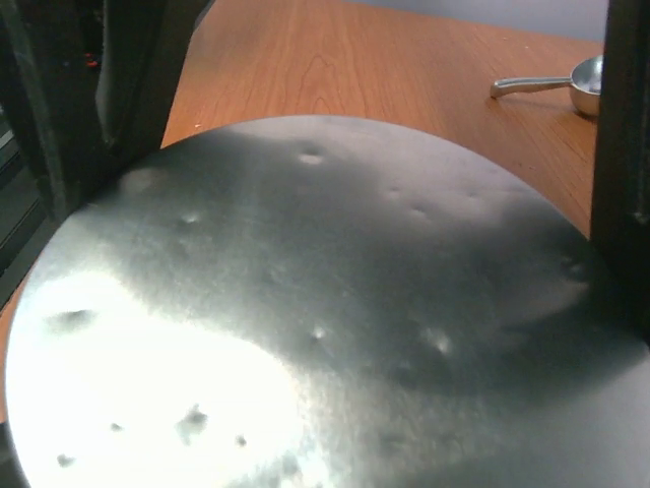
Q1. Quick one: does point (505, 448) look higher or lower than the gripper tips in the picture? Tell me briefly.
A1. In the picture, point (505, 448) appears lower than the gripper tips.

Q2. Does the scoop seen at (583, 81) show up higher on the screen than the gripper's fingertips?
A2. Yes.

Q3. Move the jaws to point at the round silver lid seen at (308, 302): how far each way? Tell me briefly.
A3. Shift 0.3 cm left and 4.2 cm up.

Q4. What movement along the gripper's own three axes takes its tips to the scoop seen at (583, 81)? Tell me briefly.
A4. The scoop seen at (583, 81) is 22.3 cm right, 4.9 cm up and 31.0 cm forward.

